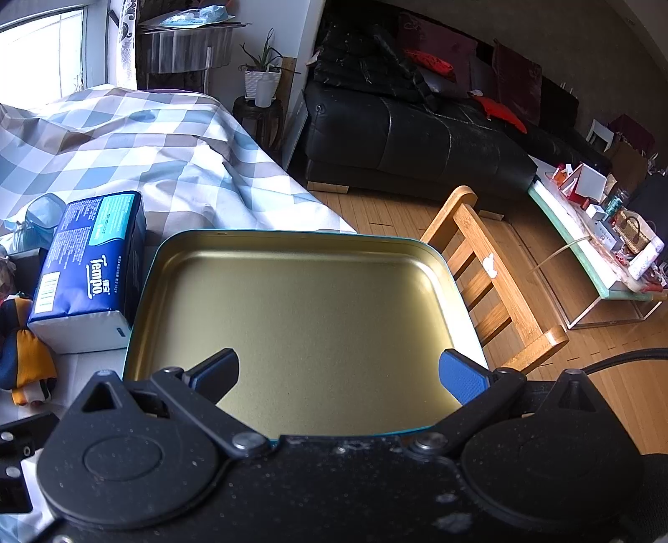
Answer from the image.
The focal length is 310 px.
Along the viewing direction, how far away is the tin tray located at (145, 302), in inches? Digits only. 8.9
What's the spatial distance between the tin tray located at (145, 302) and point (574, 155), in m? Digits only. 2.737
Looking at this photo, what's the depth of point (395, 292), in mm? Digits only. 333
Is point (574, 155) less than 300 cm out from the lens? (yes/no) yes
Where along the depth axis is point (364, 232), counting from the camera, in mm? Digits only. 1036
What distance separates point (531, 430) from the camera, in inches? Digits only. 2.0
